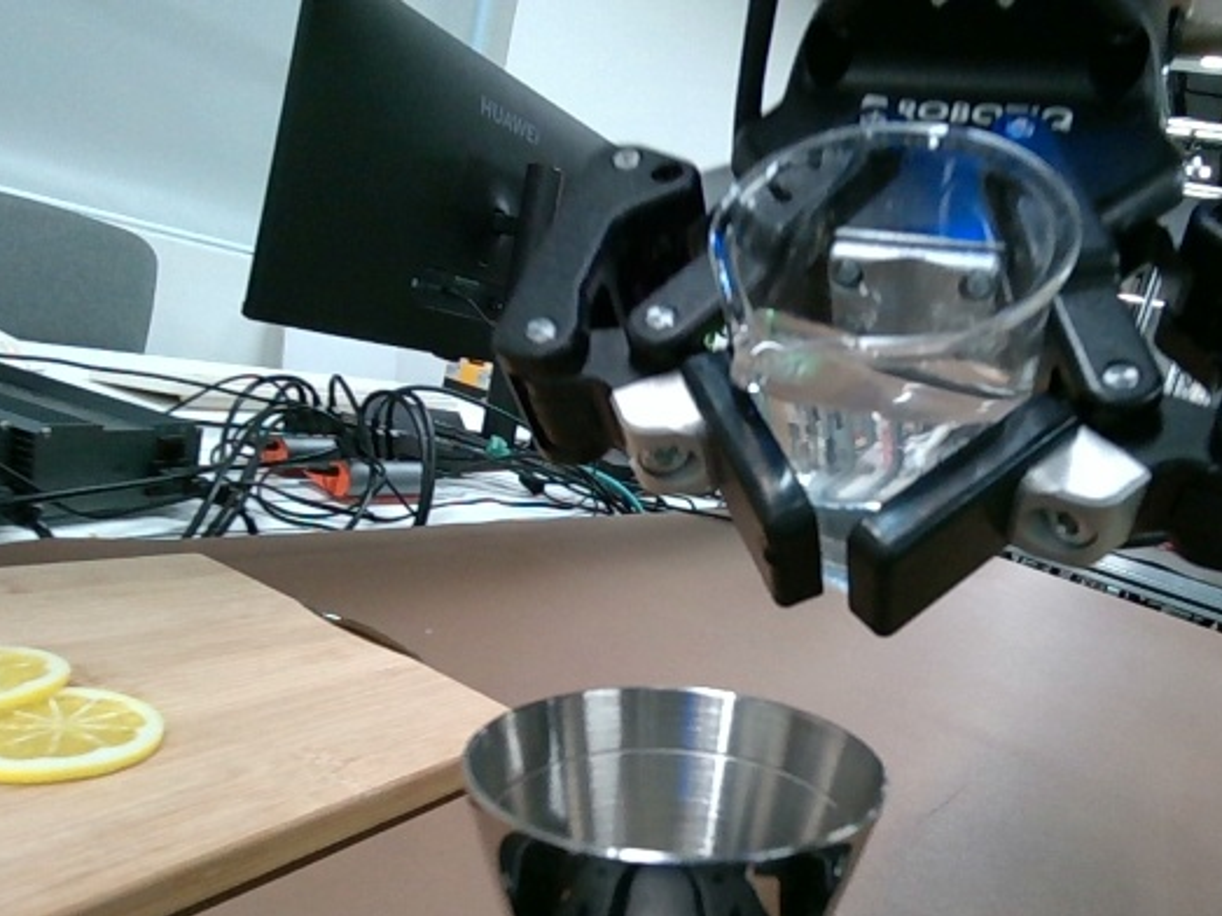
Which way should the camera pan to bring the cup to the centre of the view, right or left?
Answer: right
Picture this frame reflected across its horizontal center line. On which side of the jigger, right or left, does the cup land?
Answer: right
